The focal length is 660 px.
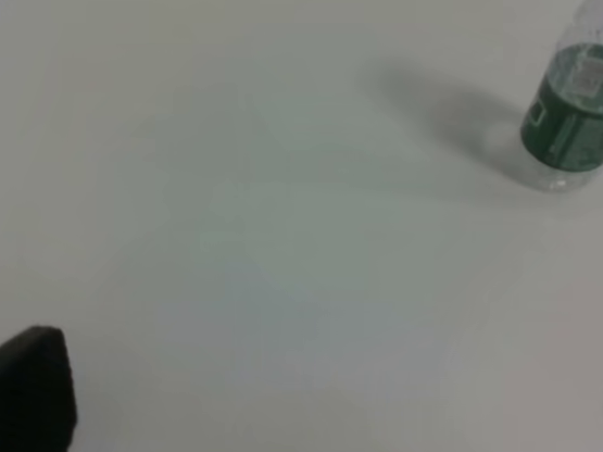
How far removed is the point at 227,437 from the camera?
0.989 feet

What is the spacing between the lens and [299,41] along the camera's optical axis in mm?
485

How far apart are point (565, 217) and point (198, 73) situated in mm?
257

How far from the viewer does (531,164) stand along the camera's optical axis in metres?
0.40

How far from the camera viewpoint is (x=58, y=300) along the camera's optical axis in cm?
34.2

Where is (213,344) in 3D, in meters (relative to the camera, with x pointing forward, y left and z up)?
(0.330, 0.044, -0.059)

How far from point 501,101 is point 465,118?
32 millimetres

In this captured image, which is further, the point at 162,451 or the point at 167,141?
the point at 167,141

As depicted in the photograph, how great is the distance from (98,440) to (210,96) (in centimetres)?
23.6

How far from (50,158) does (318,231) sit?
172mm

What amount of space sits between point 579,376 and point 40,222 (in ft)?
0.97

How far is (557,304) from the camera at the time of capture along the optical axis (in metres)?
0.35

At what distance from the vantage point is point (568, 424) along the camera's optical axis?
0.31 m

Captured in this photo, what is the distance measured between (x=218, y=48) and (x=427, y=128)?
0.16 metres

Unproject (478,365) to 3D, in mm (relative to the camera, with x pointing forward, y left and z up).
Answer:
(329, -87, -68)

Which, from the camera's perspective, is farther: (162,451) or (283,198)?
(283,198)

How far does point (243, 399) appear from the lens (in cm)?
31.3

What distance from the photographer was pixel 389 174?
1.329 feet

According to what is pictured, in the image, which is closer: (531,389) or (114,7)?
(531,389)

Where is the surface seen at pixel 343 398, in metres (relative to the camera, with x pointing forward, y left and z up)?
(0.315, -0.020, -0.081)

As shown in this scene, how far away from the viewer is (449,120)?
0.44 m
